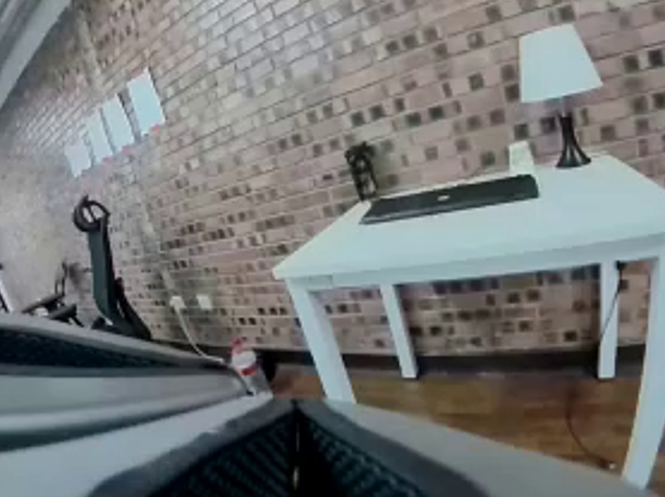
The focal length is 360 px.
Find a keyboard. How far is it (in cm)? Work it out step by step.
Position in the image: (450, 197)
Edges: (367, 211), (537, 184)
Span in the image = √((537 - 367)² + (211 - 184)²) = 172 px
Actual span ≈ 43.2 cm
Distance = focal length · actual span / span in the image = 360 · 43.2 / 172 = 90.4 cm
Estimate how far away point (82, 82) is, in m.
1.998
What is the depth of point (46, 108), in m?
2.338
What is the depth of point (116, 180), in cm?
209.1
